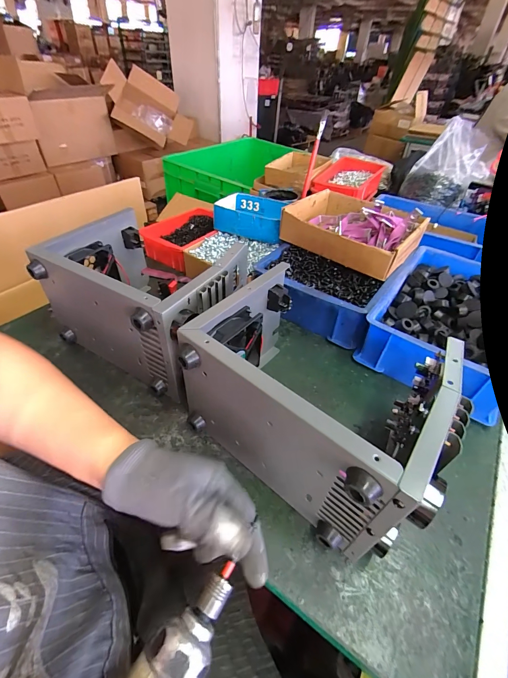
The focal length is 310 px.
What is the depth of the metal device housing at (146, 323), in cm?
45.8
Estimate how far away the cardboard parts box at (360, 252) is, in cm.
57.3
